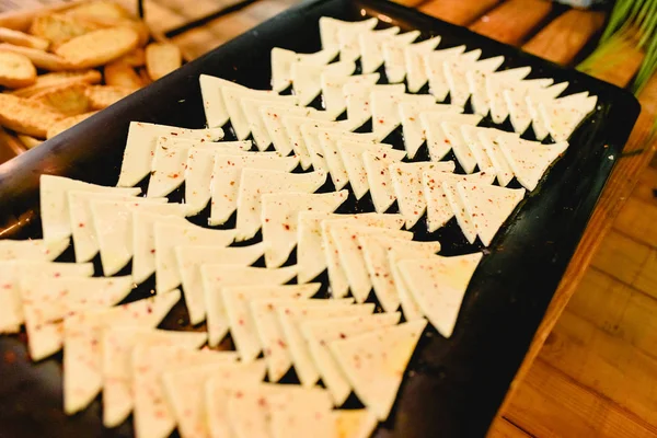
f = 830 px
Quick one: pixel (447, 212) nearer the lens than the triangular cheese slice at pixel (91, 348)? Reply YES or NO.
NO
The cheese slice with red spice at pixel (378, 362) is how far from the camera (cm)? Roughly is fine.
45 centimetres
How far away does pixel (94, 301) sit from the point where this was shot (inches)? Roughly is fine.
18 inches
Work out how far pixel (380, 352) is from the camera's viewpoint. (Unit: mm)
453 millimetres
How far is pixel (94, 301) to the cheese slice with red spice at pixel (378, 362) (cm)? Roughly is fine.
16 centimetres
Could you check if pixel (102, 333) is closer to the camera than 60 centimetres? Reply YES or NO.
YES
